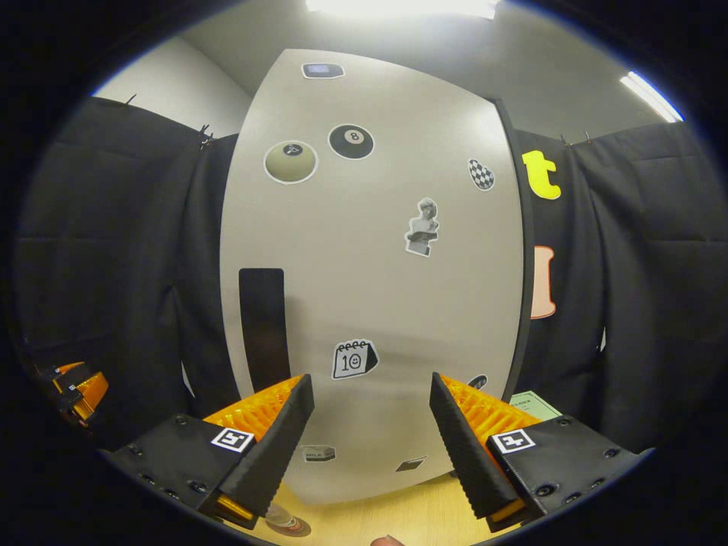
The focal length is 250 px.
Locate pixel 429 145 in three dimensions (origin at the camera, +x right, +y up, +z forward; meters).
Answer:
(0.075, 0.169, 0.242)

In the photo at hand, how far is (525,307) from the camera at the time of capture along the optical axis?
0.285 m

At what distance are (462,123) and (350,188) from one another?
8.24 inches

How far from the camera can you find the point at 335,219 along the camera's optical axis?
0.699ft

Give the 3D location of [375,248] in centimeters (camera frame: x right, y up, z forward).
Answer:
(1.1, 2.6, 22.4)

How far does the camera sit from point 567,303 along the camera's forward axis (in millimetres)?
681

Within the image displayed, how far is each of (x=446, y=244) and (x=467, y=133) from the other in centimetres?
19.0

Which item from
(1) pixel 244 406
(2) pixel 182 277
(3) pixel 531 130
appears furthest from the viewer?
(3) pixel 531 130

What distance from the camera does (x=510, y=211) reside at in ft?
0.904

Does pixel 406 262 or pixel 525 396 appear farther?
pixel 525 396

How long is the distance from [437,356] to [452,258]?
124 mm

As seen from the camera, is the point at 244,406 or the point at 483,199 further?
the point at 483,199

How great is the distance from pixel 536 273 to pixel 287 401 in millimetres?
891

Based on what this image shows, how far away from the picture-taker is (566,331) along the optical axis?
67.2 centimetres

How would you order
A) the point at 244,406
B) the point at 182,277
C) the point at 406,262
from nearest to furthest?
the point at 244,406
the point at 406,262
the point at 182,277

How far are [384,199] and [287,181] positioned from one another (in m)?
0.093

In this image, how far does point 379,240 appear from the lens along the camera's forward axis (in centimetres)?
22.6

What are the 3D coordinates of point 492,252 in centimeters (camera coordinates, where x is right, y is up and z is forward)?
(15.6, 3.0, 26.7)

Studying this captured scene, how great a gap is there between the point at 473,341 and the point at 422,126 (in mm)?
305

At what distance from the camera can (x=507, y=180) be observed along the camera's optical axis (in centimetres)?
27.5

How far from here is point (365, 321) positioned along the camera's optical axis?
0.223 metres

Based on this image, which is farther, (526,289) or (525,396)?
(525,396)

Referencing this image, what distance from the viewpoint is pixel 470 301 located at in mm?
259
